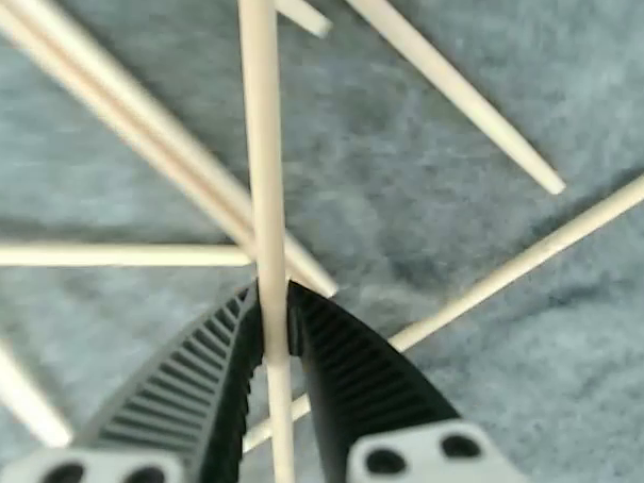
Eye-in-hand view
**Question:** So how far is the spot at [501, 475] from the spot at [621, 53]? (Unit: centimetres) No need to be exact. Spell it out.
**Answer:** Twelve centimetres

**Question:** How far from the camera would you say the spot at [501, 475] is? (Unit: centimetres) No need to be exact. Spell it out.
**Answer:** Seven centimetres

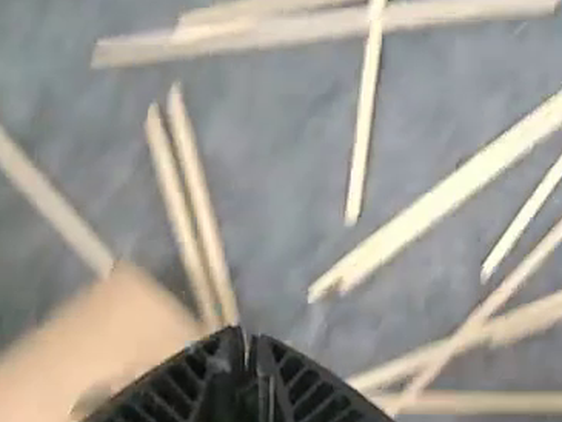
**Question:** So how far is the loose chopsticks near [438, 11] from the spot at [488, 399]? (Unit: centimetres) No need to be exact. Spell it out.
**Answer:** Eighteen centimetres

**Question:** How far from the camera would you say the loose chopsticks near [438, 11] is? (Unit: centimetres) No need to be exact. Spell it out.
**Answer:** Thirty-two centimetres

